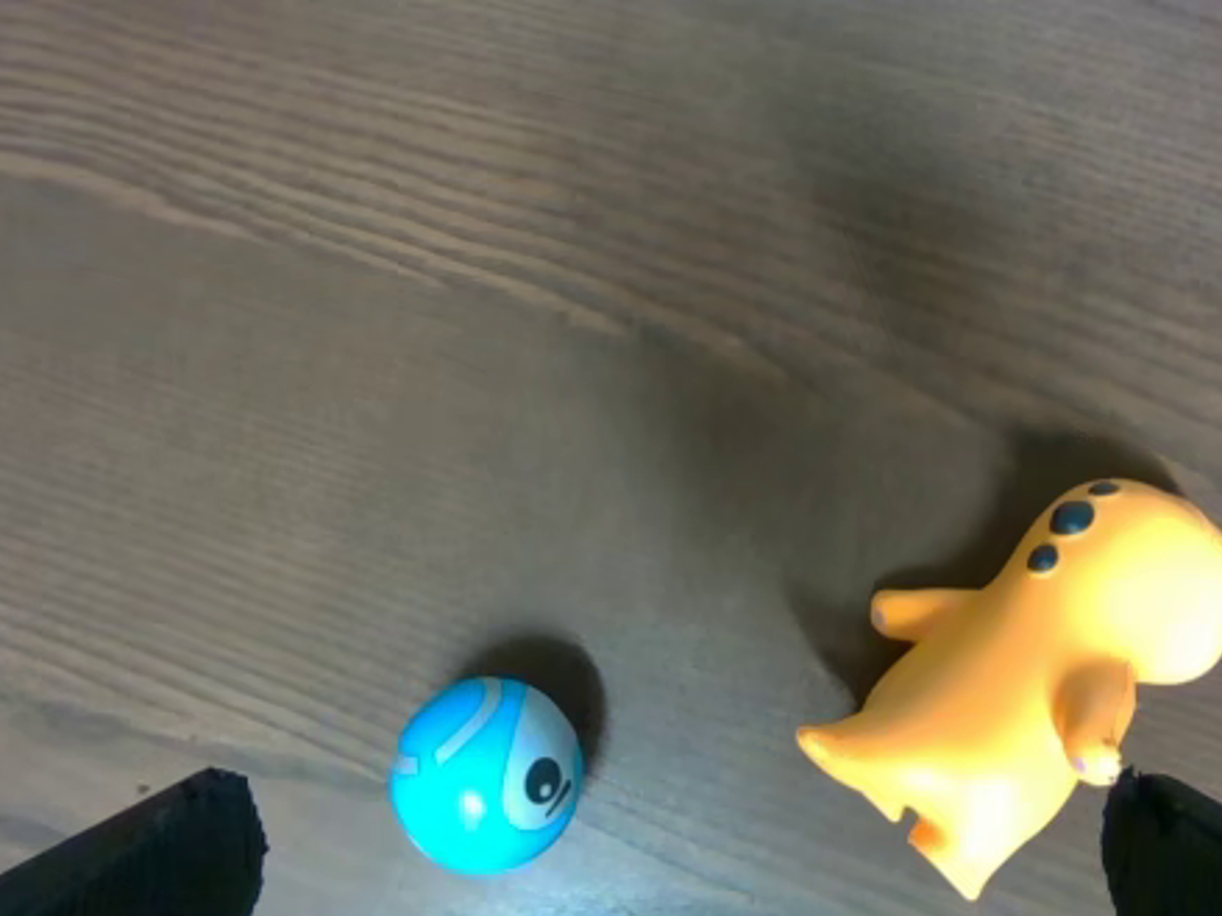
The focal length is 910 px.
Q1. If I drag the blue ball straight toward the yellow dinosaur toy, which way does it move in the image, right or left?
A1. Right

Q2. Suppose the camera faces due south. Is the yellow dinosaur toy on the east or west side of the blue ball?
A2. West

